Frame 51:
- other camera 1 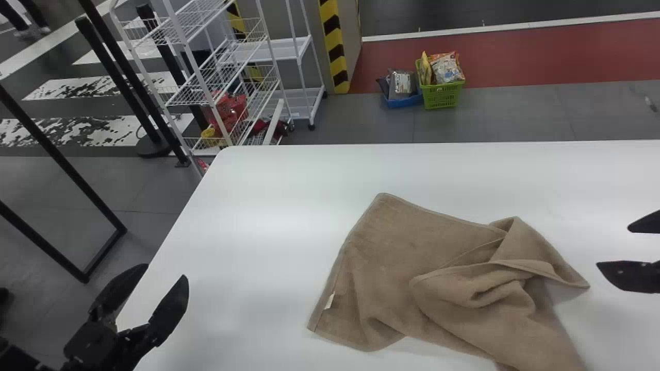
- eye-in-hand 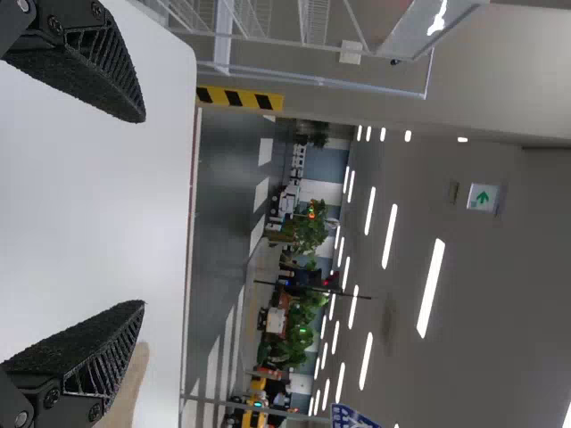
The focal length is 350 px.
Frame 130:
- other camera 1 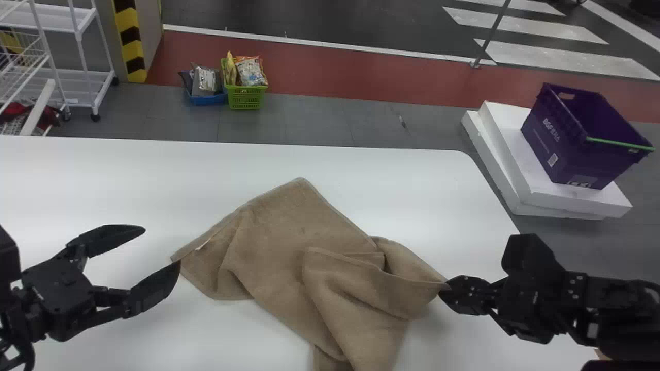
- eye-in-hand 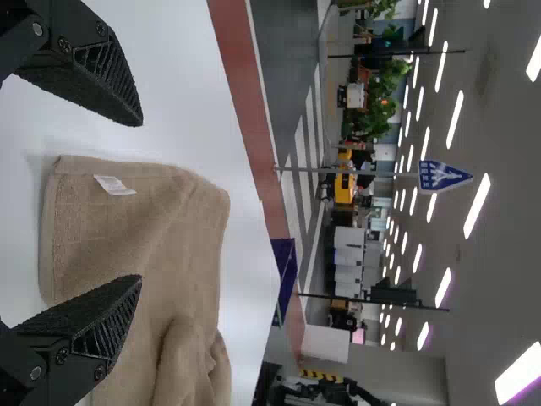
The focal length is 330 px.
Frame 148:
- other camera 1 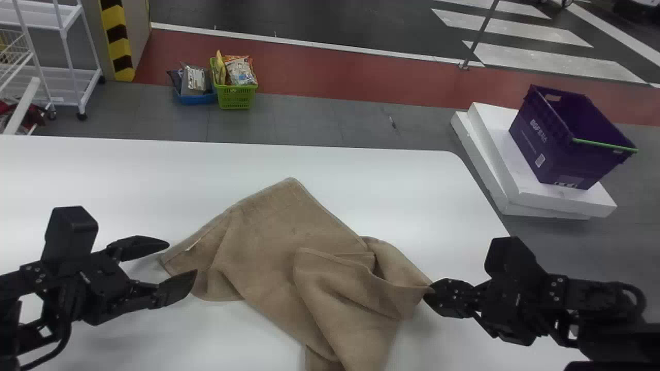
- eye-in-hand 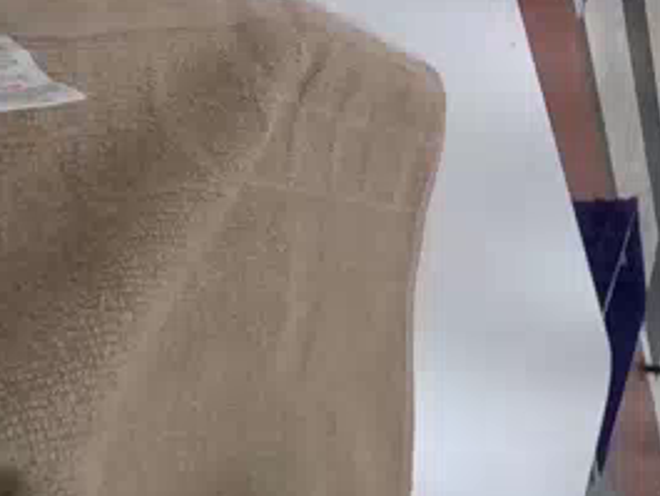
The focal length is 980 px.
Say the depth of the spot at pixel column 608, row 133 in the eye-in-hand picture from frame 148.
Looks like 4.47 m.
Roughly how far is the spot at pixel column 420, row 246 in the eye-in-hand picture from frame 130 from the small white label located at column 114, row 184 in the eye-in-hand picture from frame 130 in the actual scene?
Close to 9.65 m.
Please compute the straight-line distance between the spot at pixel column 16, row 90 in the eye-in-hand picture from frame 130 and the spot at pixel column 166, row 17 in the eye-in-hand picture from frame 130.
Approximately 0.20 m.
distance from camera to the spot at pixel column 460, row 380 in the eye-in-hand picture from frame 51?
Its depth is about 3.36 m.
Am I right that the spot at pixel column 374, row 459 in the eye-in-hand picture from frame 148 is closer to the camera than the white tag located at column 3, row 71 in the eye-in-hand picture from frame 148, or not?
no
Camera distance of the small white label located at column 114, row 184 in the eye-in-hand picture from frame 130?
Estimated at 0.31 m.
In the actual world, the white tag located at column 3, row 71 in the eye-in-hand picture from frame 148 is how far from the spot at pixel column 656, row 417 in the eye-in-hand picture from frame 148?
Straight line: 6.37 m.
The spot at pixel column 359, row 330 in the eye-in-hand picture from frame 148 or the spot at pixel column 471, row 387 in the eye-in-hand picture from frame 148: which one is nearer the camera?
The spot at pixel column 359, row 330 in the eye-in-hand picture from frame 148, it seems.
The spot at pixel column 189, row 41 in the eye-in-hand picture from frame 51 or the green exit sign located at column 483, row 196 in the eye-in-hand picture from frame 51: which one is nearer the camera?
The spot at pixel column 189, row 41 in the eye-in-hand picture from frame 51, it seems.
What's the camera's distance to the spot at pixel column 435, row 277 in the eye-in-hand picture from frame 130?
7.21 m.
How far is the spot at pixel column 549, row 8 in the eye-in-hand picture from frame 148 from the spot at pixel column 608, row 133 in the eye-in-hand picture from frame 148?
Straight line: 1.16 m.
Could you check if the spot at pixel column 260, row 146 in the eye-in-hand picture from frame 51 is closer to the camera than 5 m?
no
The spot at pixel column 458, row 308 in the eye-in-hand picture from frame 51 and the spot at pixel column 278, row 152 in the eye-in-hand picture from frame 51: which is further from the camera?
The spot at pixel column 278, row 152 in the eye-in-hand picture from frame 51, it's more distant.
